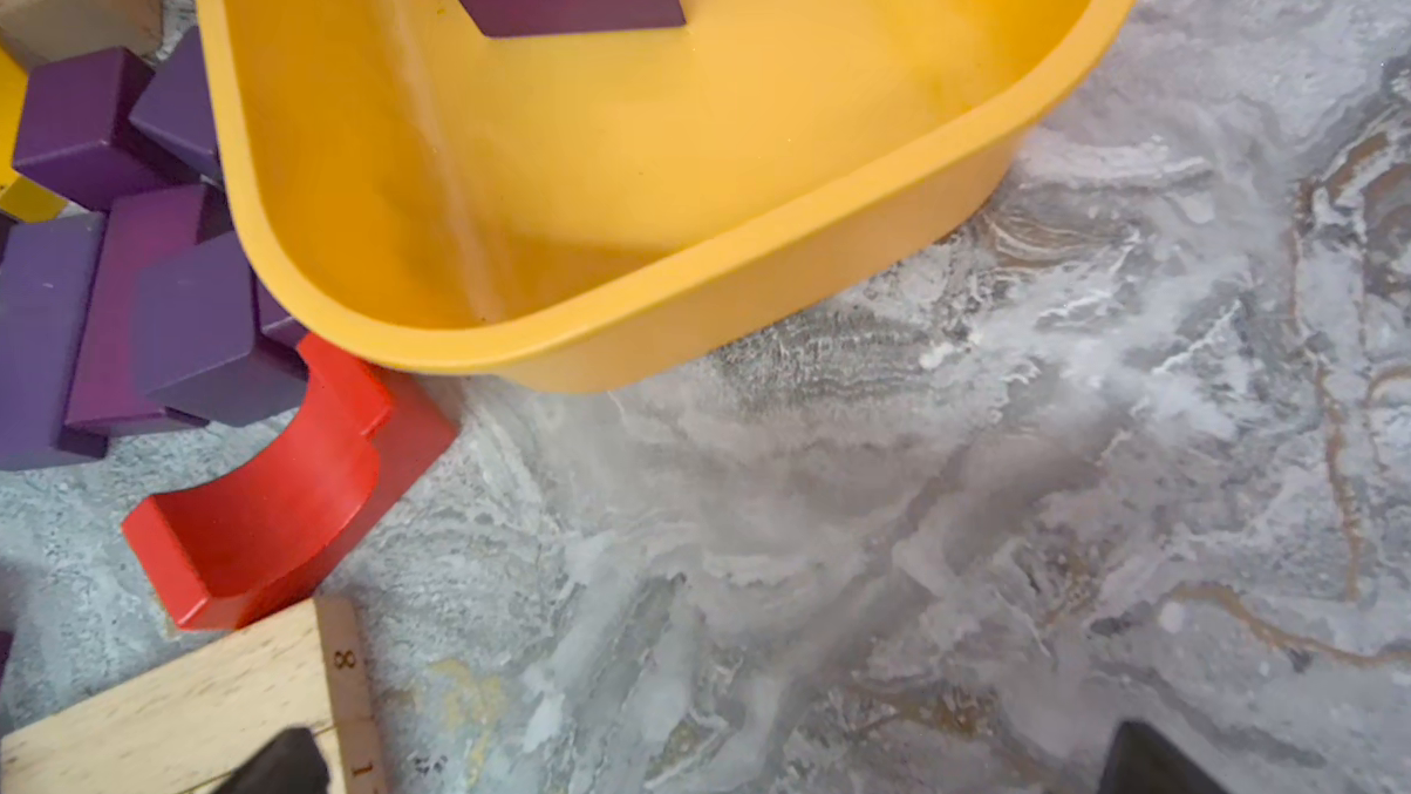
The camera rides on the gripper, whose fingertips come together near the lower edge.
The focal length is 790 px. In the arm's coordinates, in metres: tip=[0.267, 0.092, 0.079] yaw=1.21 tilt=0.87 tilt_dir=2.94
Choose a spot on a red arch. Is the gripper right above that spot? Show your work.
Red arch: at (291, 486)
Spot straight below the gripper: (763, 737)
Error right in the image ~ -0.104 m
Error up in the image ~ 0.046 m
Image right, in the arm's axes = (cos(yaw), sin(yaw)) = (cos(1.21), sin(1.21)) = (0.353, 0.936)
Image up, in the arm's axes = (-sin(yaw), cos(yaw)) = (-0.936, 0.353)
Move = error right * image right + error up * image up = -0.104 * (0.353, 0.936) + 0.046 * (-0.936, 0.353) = (-0.080, -0.081) m
Goal = tip + move = (0.267, 0.092) + (-0.080, -0.081) = (0.187, 0.011) m
Length of the move = sqrt((-0.080)**2 + (-0.081)**2) = 0.114 m
Lined up (within 0.02 m)? 0.114 >= 0.02, so no
